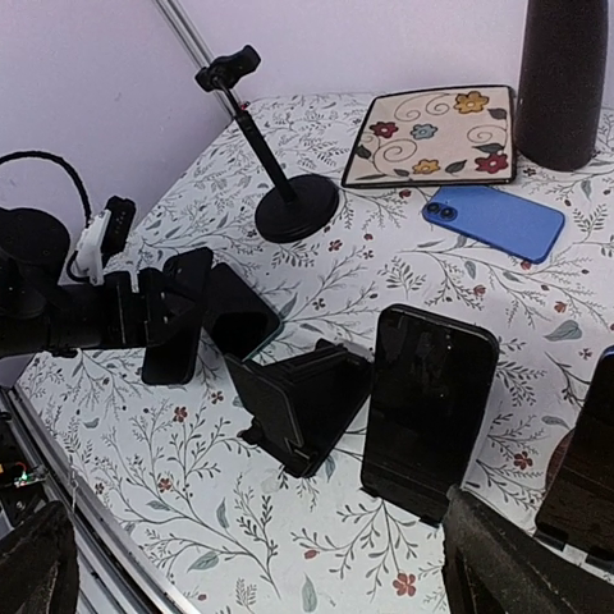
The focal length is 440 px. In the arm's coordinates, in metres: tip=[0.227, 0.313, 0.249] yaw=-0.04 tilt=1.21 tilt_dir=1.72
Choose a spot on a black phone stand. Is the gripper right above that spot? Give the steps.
Black phone stand: pixel (324, 395)
Going straight down, the gripper lands at: (413, 575)
Gap right in the image ≈ -0.045 m
Gap up in the image ≈ 0.152 m
Image right, in the arm's axes = (cos(yaw), sin(yaw)) = (cos(-0.04), sin(-0.04)) = (0.999, -0.040)
Image up, in the arm's axes = (-sin(yaw), cos(yaw)) = (0.040, 0.999)
Move = gap right · image right + gap up · image up = -0.045 · (0.999, -0.040) + 0.152 · (0.040, 0.999) = (-0.039, 0.154) m
Goal = tip + move = (0.227, 0.313) + (-0.039, 0.154) = (0.188, 0.467) m
Length of the move = √((-0.039)² + 0.154²) = 0.159 m
Lined up (within 0.02 m)? 0.159 ≥ 0.02, so no
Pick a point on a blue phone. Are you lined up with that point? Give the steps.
Blue phone: pixel (521, 227)
Going straight down, the gripper lands at: (413, 575)
Gap right in the image ≈ 0.177 m
Gap up in the image ≈ 0.272 m
Image right, in the arm's axes = (cos(yaw), sin(yaw)) = (cos(-0.04), sin(-0.04)) = (0.999, -0.040)
Image up, in the arm's axes = (-sin(yaw), cos(yaw)) = (0.040, 0.999)
Move = gap right · image right + gap up · image up = 0.177 · (0.999, -0.040) + 0.272 · (0.040, 0.999) = (0.188, 0.265) m
Goal = tip + move = (0.227, 0.313) + (0.188, 0.265) = (0.415, 0.578) m
Length of the move = √(0.188² + 0.265²) = 0.325 m
Lined up (within 0.02 m)? 0.325 ≥ 0.02, so no
